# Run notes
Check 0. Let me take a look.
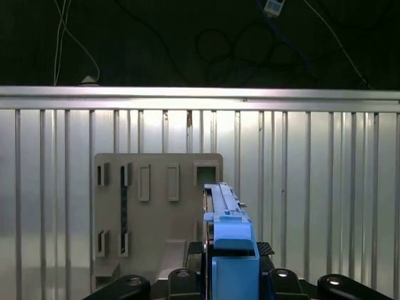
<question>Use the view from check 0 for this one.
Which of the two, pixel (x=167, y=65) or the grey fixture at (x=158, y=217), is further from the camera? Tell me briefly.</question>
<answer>Looks like pixel (x=167, y=65).</answer>
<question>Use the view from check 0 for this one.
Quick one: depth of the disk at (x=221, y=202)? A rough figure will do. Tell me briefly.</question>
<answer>Around 0.18 m.</answer>
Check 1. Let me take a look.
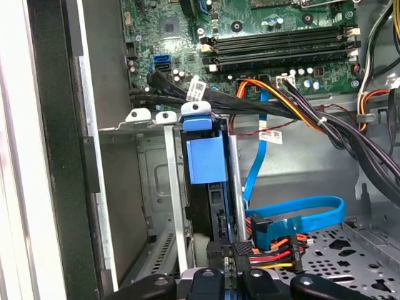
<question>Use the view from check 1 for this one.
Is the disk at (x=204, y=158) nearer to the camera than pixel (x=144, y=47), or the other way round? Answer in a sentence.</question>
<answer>The closer one is the disk at (x=204, y=158).</answer>
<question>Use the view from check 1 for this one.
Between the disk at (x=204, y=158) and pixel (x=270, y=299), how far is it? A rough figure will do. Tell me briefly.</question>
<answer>approx 0.09 m</answer>
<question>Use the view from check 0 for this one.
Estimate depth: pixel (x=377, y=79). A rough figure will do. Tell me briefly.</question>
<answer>Depth: 1.31 m.</answer>
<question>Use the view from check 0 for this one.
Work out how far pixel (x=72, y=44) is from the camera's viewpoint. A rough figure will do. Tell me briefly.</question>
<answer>Looks like 1.29 m.</answer>
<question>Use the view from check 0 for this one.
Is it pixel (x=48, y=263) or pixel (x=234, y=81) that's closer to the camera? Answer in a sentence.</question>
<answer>Pixel (x=48, y=263) is closer to the camera.</answer>
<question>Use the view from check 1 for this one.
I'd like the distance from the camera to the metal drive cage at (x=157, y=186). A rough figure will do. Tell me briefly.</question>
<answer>Approximately 0.33 m.</answer>
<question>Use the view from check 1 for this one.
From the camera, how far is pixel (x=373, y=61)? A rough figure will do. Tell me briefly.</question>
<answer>About 0.29 m from the camera.</answer>
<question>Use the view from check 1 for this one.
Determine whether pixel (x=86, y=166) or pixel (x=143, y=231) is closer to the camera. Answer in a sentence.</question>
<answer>It's pixel (x=86, y=166).</answer>
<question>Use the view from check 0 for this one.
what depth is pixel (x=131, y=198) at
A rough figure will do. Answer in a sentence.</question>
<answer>The depth is 0.46 m.</answer>
